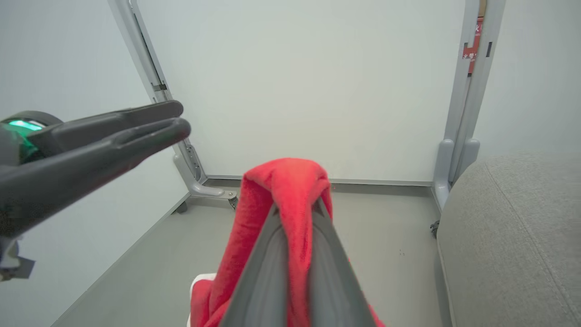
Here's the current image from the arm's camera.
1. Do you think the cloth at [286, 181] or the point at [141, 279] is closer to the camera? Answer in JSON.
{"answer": "cloth at [286, 181]"}
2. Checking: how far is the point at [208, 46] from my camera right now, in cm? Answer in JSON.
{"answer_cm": 72.4}
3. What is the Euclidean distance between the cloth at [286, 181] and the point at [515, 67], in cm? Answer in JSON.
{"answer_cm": 76.0}
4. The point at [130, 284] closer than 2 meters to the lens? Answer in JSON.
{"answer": true}
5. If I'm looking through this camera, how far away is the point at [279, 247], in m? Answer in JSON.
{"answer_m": 0.070}
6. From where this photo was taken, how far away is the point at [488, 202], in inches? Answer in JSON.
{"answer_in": 13.3}
